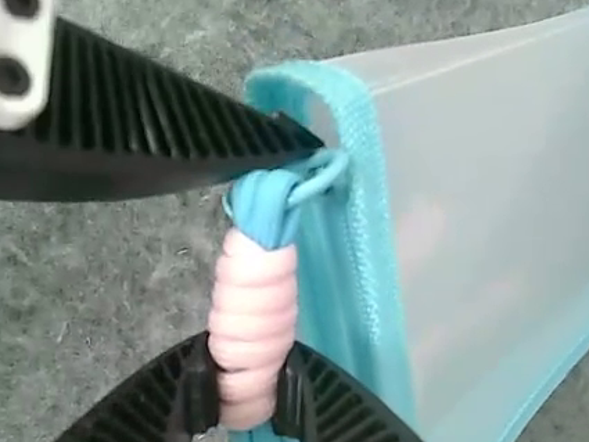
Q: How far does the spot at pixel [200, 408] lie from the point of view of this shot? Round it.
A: roughly 0.12 m
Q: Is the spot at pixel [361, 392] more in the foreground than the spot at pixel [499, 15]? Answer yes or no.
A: yes
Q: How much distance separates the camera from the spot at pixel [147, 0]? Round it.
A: roughly 0.27 m
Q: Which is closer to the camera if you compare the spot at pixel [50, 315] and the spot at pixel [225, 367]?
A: the spot at pixel [225, 367]
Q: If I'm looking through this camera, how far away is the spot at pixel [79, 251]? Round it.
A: roughly 0.26 m
